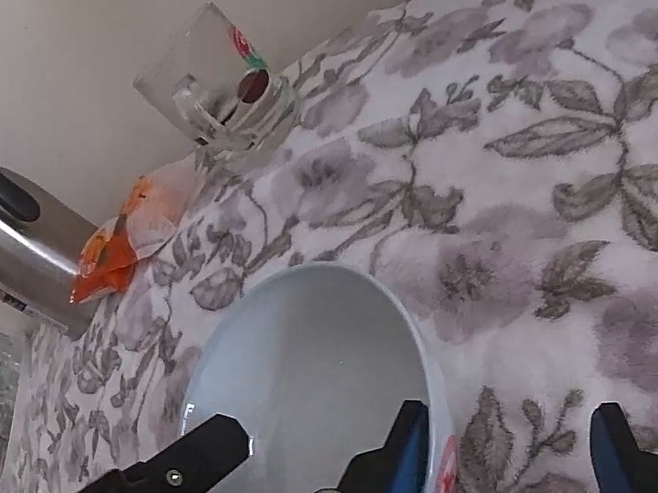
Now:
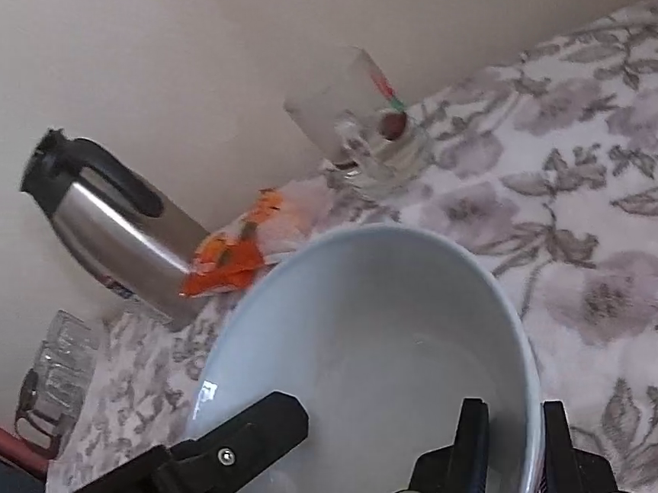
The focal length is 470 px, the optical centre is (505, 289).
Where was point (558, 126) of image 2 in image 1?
[432, 62]
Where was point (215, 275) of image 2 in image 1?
[95, 276]
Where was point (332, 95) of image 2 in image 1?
[172, 60]
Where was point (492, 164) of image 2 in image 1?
[355, 115]
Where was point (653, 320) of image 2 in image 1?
[531, 302]
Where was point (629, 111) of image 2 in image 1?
[518, 35]
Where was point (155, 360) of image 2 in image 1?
[61, 372]
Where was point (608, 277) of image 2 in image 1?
[469, 245]
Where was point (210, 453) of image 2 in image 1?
on the gripper
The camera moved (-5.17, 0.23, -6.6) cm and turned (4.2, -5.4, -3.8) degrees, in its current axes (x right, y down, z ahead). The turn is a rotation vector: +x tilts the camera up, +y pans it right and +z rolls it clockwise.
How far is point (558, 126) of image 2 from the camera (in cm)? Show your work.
Match in image 1: (432, 62)
Lens distortion: too large to triangulate
Depth ≈ 34.6 cm
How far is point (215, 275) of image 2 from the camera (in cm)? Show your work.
Match in image 1: (95, 276)
Lens distortion: too large to triangulate
Depth ≈ 40.9 cm
